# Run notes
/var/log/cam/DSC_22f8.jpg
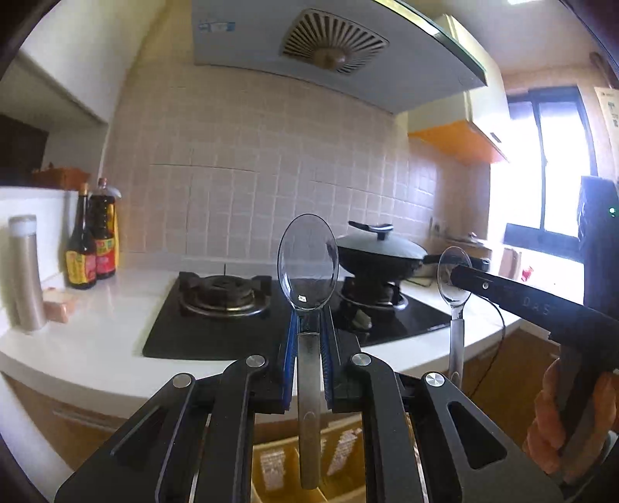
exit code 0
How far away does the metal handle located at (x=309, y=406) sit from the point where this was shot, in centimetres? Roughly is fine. approximately 10 cm
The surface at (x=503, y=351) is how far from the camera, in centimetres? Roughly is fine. approximately 57 cm
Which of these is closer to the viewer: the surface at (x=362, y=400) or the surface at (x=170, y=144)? the surface at (x=362, y=400)
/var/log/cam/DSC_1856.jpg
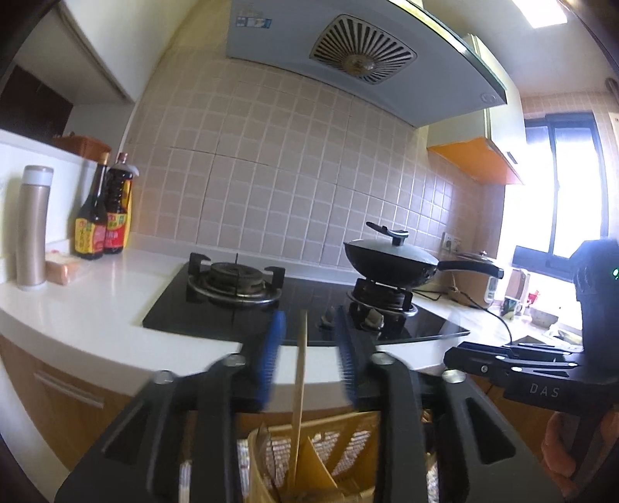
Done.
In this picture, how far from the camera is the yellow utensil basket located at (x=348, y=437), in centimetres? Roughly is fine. approximately 17 cm
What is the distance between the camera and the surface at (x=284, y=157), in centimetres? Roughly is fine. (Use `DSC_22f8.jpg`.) approximately 79 cm
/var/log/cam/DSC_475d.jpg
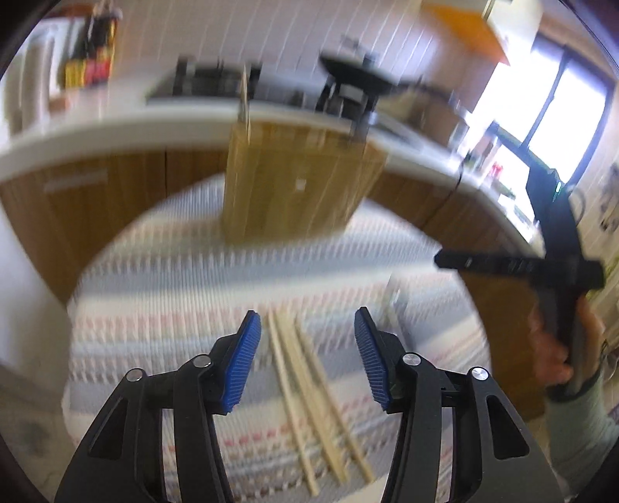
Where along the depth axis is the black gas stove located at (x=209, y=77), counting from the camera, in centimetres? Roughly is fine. approximately 42 cm
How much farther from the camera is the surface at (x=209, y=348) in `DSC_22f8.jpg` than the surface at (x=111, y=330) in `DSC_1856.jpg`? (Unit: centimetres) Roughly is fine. 12 cm
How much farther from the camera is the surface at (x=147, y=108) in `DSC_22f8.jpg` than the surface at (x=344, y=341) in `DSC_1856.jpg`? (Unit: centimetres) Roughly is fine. 47 cm
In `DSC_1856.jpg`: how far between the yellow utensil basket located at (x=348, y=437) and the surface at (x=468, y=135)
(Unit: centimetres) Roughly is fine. approximately 108 cm
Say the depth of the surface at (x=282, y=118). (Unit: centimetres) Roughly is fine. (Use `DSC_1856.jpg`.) approximately 75 cm
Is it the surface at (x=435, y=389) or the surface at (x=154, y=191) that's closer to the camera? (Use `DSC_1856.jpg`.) the surface at (x=435, y=389)
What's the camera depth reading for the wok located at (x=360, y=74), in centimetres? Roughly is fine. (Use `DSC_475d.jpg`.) approximately 50 cm
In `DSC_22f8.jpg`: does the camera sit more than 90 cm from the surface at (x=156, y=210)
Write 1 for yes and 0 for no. 0
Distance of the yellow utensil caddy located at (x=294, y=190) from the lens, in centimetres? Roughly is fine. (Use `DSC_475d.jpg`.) approximately 26 cm
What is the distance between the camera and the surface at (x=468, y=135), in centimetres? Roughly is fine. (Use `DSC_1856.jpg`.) approximately 73 cm
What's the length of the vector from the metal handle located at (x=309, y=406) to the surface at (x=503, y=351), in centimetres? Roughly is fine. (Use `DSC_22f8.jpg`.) approximately 86 cm
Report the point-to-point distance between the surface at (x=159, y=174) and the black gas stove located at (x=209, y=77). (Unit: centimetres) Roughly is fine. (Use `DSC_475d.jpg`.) approximately 31 cm
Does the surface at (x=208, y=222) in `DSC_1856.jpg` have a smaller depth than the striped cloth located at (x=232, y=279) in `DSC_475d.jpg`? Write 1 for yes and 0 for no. 0
